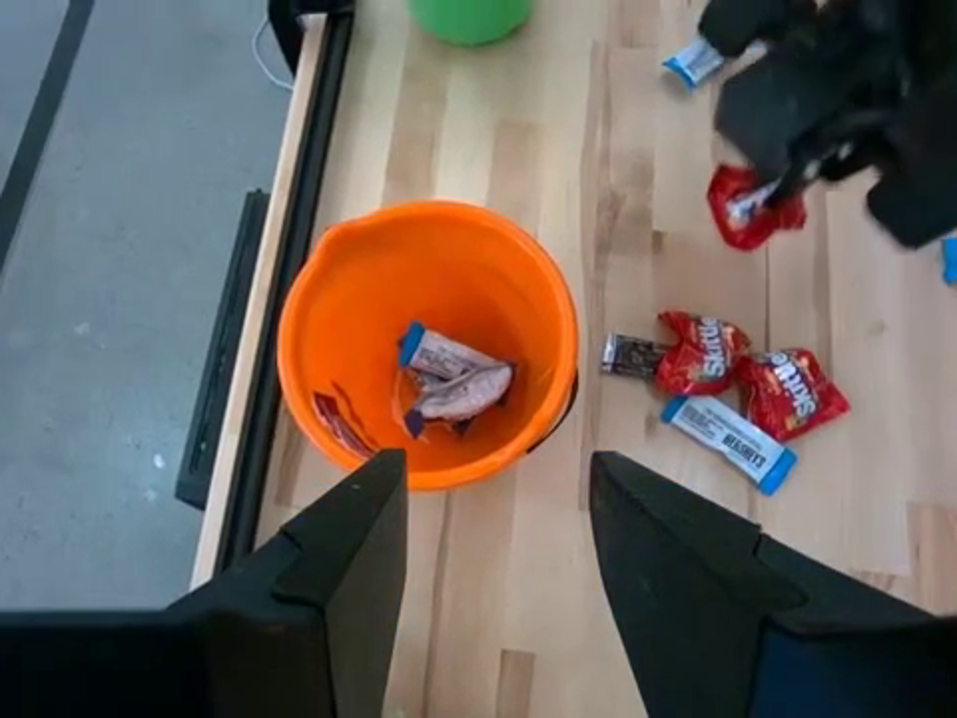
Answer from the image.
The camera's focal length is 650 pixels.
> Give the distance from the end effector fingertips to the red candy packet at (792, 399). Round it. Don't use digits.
Forty centimetres.
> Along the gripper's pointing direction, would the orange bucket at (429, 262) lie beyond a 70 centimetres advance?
No.
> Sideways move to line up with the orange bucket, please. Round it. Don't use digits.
Two centimetres left.
